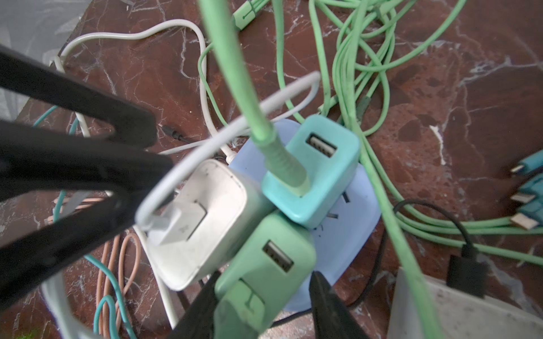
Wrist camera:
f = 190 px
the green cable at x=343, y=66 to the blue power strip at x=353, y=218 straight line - 10.5 cm.
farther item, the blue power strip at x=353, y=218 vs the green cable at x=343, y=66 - The green cable.
